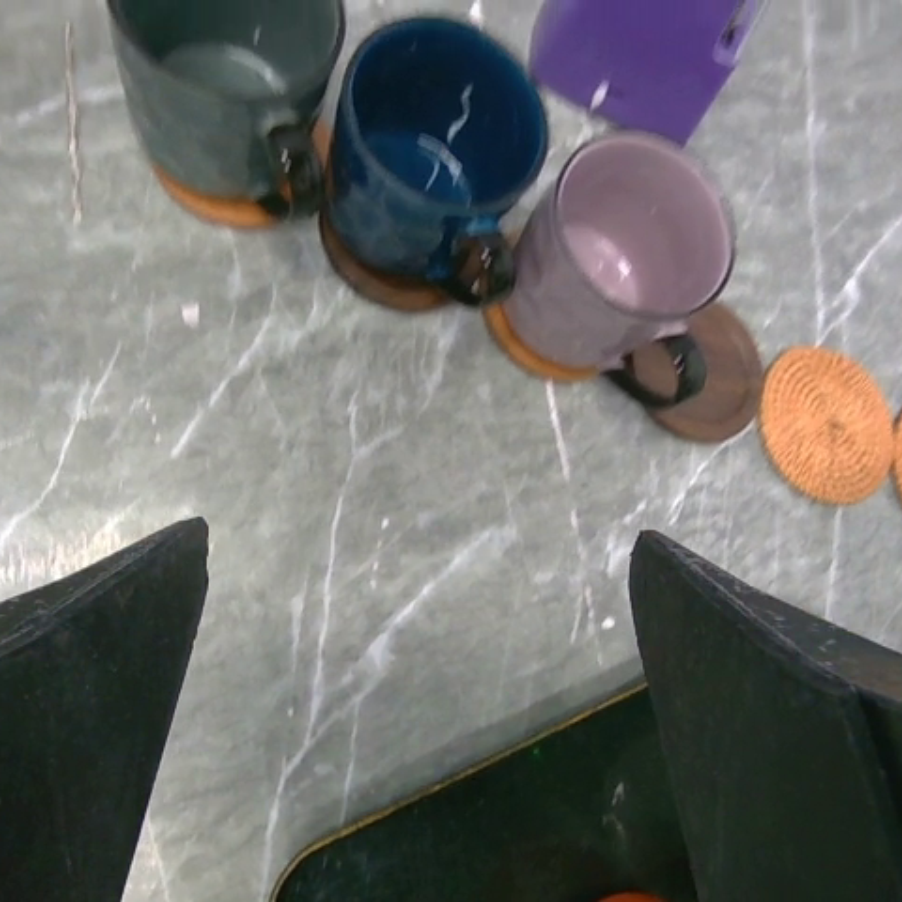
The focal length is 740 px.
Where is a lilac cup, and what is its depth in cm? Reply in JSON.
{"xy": [626, 248], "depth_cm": 39.5}
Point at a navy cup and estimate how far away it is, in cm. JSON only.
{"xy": [442, 130], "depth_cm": 36.7}
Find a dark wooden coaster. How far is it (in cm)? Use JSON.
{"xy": [408, 295], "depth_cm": 37.4}
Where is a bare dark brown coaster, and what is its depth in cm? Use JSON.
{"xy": [722, 408], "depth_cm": 41.9}
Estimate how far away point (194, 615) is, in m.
0.144
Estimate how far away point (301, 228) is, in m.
0.372
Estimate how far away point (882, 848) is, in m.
0.064
